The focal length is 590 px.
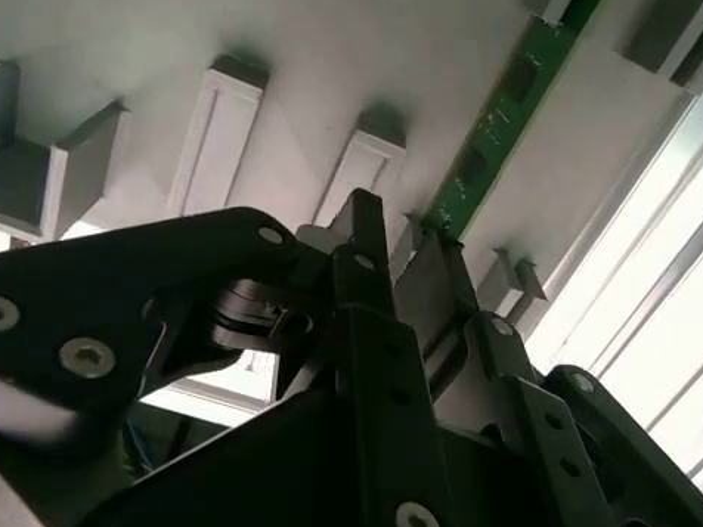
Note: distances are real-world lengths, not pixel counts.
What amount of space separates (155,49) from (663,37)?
14.6 centimetres

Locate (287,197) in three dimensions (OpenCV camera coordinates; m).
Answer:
(-0.022, -0.023, 0.201)

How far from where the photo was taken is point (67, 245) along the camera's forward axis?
85mm

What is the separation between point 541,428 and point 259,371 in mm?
181

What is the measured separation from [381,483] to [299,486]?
1.1 centimetres

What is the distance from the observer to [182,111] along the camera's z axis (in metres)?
0.19

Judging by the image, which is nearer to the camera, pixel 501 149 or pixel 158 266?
pixel 158 266

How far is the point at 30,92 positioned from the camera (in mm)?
186

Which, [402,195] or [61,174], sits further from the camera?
[402,195]

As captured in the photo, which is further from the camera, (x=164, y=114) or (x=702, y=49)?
(x=164, y=114)

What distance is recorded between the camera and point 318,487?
0.07 m

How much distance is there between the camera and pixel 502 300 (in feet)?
0.64

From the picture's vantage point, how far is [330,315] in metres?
0.11

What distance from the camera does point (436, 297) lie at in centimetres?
13.5

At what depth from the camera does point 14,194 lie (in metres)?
0.17

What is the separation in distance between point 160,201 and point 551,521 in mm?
169

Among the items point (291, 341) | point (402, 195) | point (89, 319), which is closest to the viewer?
point (89, 319)

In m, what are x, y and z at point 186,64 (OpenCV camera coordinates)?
(-0.050, -0.061, 0.179)

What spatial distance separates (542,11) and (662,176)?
0.08 meters

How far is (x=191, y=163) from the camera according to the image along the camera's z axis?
0.18 meters

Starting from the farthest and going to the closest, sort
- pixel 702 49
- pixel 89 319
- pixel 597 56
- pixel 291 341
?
pixel 597 56 → pixel 702 49 → pixel 291 341 → pixel 89 319

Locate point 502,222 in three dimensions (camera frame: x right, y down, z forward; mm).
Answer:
(53, -14, 205)

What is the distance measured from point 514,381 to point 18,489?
0.243 feet
